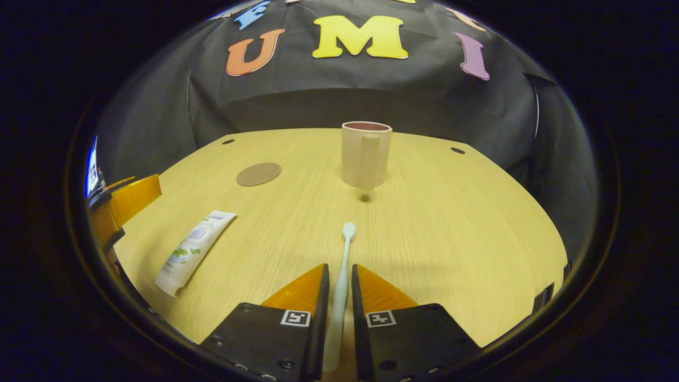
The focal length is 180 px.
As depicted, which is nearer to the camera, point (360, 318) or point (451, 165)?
point (360, 318)

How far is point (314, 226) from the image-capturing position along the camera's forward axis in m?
0.202

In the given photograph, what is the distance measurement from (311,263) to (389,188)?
7.11 inches

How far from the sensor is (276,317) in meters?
0.058

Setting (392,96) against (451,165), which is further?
(392,96)

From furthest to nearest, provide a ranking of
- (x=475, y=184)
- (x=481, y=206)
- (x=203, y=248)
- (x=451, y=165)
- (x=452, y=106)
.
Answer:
(x=452, y=106), (x=451, y=165), (x=475, y=184), (x=481, y=206), (x=203, y=248)

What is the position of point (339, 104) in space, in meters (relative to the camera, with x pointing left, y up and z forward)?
(0.001, 0.358, 0.551)

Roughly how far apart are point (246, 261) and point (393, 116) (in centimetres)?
64.1

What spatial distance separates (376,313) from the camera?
6.4 centimetres

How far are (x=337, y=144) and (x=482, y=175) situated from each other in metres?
0.403

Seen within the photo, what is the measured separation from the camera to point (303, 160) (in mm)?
358

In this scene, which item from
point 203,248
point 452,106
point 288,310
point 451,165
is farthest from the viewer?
point 452,106

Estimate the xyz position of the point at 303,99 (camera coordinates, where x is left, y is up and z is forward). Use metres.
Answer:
(0.136, 0.390, 0.549)

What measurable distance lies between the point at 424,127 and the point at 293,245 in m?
0.641

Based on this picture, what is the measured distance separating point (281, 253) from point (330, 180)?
165 mm

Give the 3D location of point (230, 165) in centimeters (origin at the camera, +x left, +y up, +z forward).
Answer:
(26.7, 7.3, 35.3)

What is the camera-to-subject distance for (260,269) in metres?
0.146

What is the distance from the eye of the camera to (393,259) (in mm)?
160

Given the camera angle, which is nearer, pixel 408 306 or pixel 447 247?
pixel 408 306

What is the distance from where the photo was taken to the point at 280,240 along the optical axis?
7.18 inches

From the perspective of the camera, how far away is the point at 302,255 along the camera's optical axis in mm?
166

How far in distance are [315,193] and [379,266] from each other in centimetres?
15.5

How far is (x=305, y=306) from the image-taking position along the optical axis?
0.077 meters
